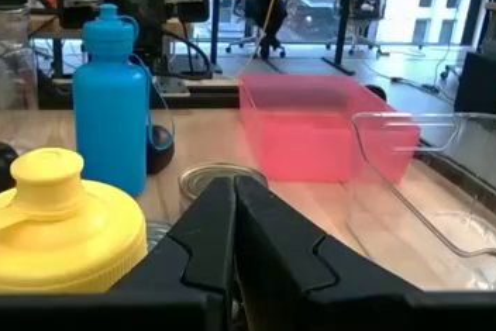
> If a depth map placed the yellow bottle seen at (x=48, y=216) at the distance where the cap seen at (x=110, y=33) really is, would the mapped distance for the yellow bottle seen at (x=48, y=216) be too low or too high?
Too high.
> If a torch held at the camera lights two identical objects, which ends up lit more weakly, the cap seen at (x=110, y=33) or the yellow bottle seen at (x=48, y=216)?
The cap.
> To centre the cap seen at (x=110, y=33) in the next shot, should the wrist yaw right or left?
Left.
